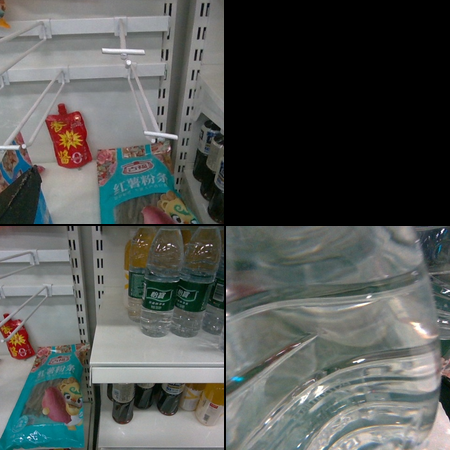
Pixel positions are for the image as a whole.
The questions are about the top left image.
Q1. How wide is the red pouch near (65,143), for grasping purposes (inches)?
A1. around 3.6 inches

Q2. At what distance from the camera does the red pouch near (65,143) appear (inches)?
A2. around 26.0 inches

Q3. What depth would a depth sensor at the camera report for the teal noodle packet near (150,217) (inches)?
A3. around 19.0 inches

